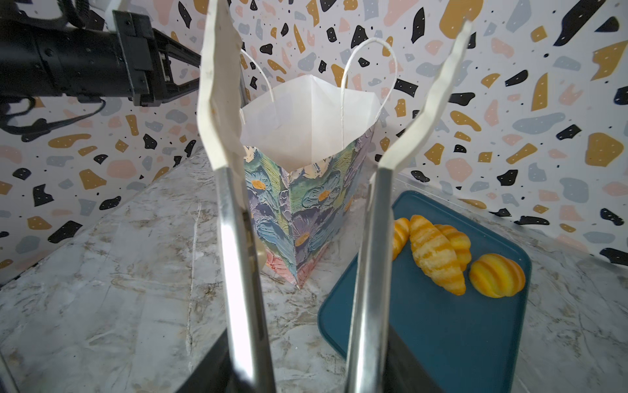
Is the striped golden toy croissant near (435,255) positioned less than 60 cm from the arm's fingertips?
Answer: Yep.
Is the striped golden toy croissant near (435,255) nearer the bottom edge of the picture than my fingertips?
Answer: Nope.
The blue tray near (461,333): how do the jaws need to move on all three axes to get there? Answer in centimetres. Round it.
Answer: 25 cm right, 26 cm down and 16 cm forward to get there.
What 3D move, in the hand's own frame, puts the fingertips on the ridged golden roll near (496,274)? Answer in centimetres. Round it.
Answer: The hand-frame displacement from the fingertips to the ridged golden roll near (496,274) is 32 cm right, 20 cm down and 21 cm forward.
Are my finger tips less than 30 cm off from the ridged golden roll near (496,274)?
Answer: Nope.
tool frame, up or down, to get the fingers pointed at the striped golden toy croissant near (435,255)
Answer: In gripper coordinates, the vertical direction toward the striped golden toy croissant near (435,255) is down.
